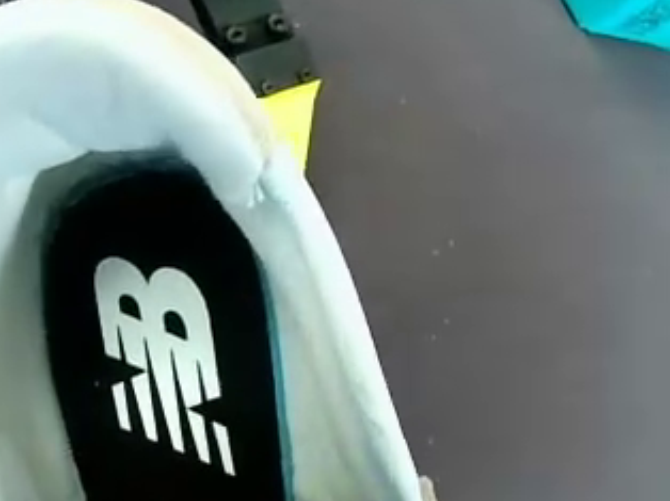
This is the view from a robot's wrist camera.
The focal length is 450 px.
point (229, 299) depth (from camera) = 105 mm
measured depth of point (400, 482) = 70 mm
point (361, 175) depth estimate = 168 mm
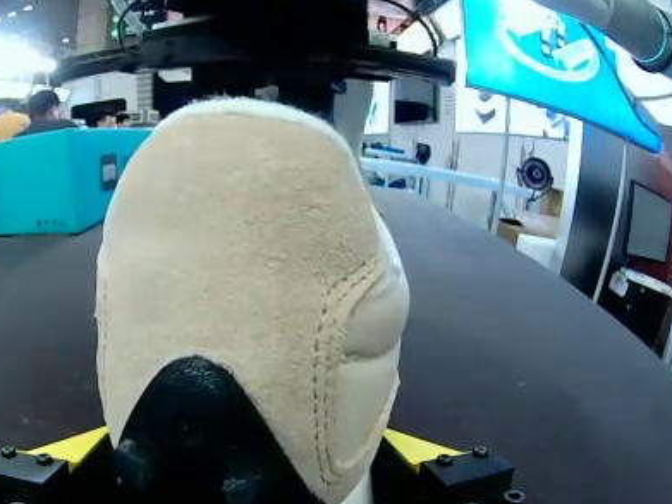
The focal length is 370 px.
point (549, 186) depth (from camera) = 2618 mm
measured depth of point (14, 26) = 3529 mm
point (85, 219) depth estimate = 392 mm
